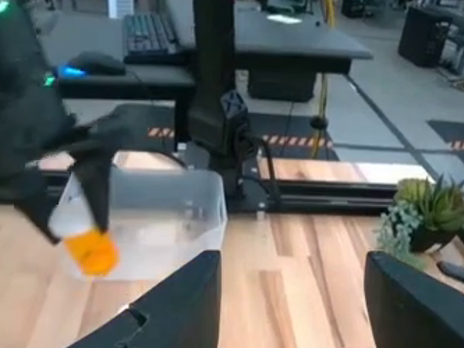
Query: What is the remaining forward travel for the fingers to reach the small bottle? Use centimeters. Format: JSON
Result: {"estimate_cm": 26.7}
Query: For alignment with the small bottle, what lateral step should the arm take? Use centimeters. Format: JSON Use signs: + is left.
Result: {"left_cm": 16.1}
